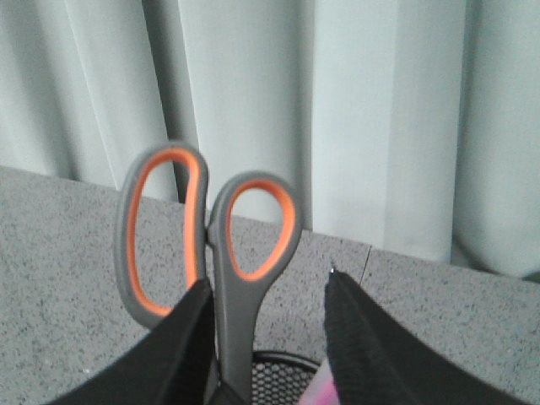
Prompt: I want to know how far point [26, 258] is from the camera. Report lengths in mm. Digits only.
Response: 371

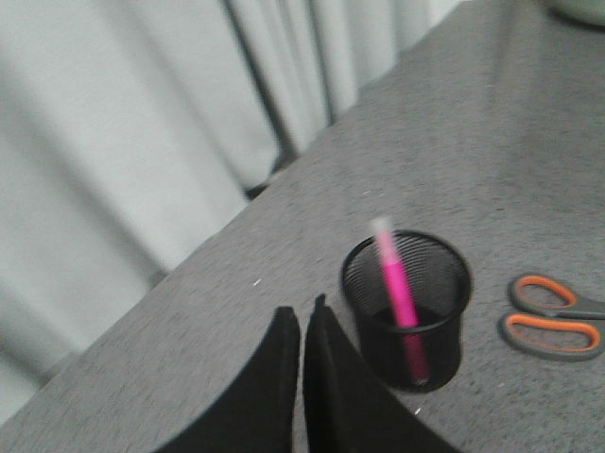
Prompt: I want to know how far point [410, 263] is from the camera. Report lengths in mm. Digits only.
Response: 351

